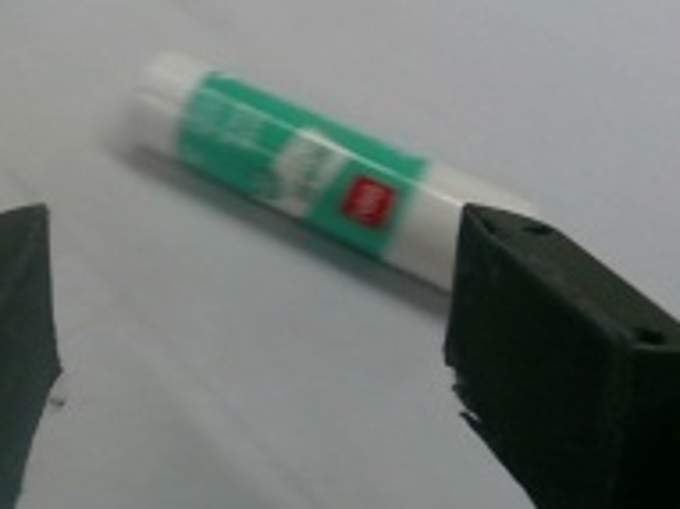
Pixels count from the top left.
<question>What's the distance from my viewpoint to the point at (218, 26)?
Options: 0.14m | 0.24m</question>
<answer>0.24m</answer>
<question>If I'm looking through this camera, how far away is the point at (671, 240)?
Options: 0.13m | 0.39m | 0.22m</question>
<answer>0.22m</answer>
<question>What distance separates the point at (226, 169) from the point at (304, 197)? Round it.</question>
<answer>0.02m</answer>
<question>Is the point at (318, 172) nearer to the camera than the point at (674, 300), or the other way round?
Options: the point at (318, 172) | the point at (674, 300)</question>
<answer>the point at (318, 172)</answer>
